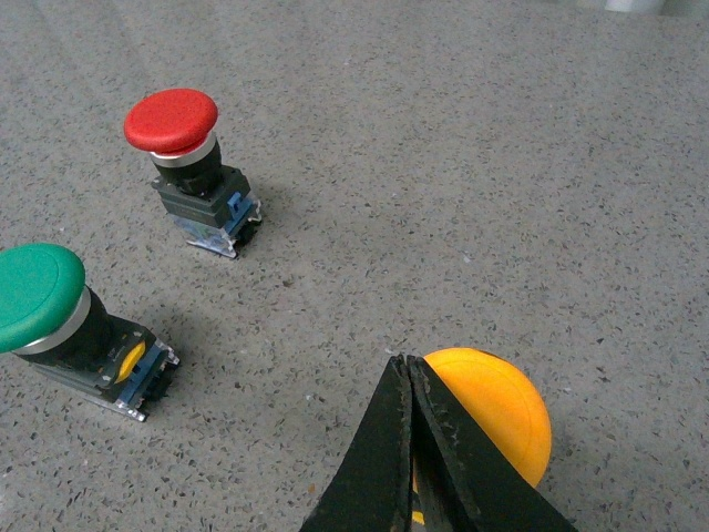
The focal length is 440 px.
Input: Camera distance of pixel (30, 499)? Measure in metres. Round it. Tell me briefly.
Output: Looks like 0.17 m.
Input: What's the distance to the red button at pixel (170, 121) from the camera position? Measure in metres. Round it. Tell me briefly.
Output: Roughly 0.18 m from the viewpoint.
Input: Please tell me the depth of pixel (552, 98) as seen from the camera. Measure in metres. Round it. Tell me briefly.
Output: Estimated at 0.30 m.
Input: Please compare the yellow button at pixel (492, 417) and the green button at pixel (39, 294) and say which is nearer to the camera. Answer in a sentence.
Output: That's the yellow button.
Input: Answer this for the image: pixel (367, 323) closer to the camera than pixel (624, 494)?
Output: no
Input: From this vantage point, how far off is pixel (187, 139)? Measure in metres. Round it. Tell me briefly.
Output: Close to 0.18 m.
